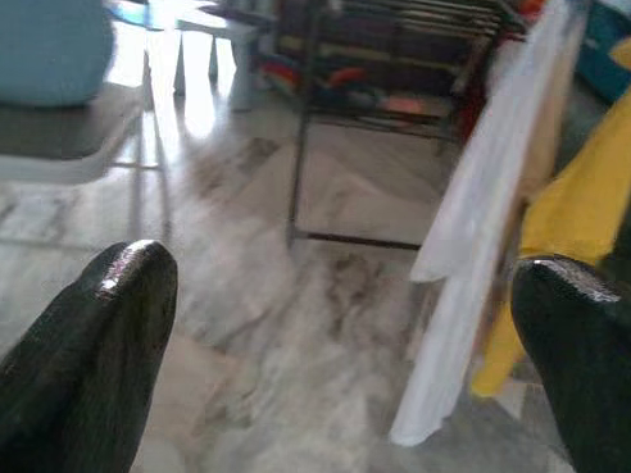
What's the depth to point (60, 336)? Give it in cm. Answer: Depth: 6.6 cm.
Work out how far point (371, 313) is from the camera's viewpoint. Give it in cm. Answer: About 119.0 cm.
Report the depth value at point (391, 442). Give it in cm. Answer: I'd say 94.3 cm.
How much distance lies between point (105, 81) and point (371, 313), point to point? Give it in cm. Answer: That's roughly 72.8 cm.
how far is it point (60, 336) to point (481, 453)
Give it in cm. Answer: My estimate is 102.7 cm.
